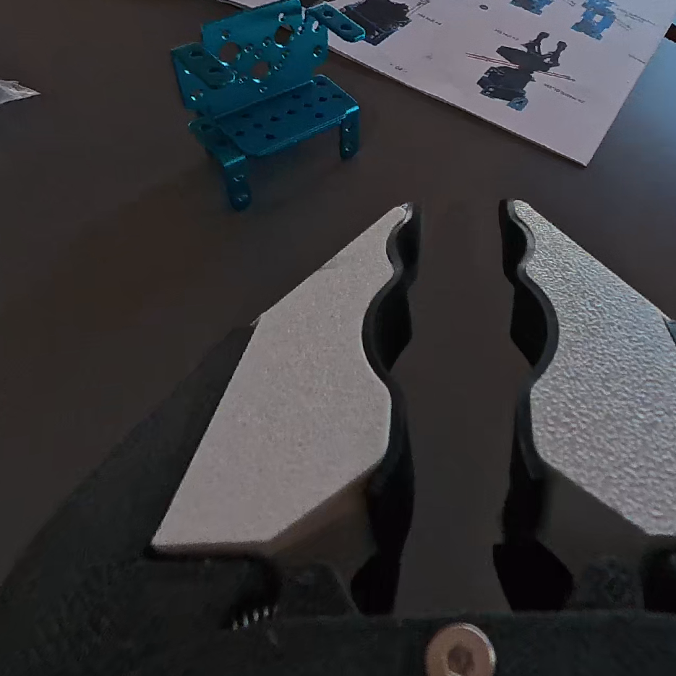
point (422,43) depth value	28.4 cm.
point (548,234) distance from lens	10.9 cm.
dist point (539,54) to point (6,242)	25.3 cm.
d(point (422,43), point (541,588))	25.5 cm.
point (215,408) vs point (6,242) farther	Point (6,242).
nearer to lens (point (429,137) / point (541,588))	Point (541,588).
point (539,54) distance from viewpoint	28.2 cm.
